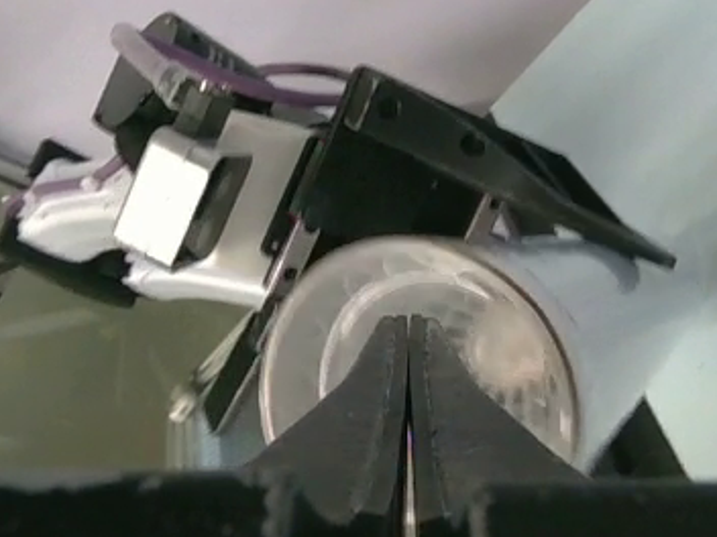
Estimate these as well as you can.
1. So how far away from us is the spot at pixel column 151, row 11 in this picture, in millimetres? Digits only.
732
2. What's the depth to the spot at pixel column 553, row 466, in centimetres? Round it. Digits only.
8
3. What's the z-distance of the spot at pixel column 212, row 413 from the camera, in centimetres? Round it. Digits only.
99
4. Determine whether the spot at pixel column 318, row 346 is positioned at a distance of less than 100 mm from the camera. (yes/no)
no
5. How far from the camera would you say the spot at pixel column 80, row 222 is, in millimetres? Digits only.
529
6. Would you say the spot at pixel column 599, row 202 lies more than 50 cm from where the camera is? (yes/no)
no
